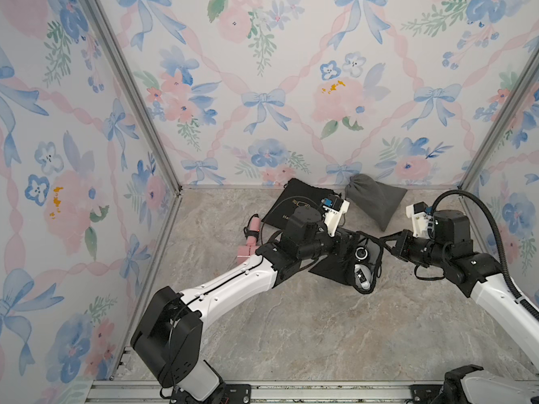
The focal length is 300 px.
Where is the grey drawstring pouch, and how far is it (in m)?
(361, 189), 1.127 m
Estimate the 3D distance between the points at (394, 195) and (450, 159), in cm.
26.5
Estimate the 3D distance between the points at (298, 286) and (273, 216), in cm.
29.2
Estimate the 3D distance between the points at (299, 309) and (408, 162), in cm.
70.6
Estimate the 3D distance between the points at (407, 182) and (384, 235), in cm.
57.1
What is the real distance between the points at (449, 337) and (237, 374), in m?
0.60
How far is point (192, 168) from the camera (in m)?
1.19
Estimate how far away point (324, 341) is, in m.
0.85
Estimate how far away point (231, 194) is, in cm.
120.8
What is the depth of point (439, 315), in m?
0.90
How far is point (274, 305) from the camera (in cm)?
92.1
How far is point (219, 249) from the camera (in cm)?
104.9
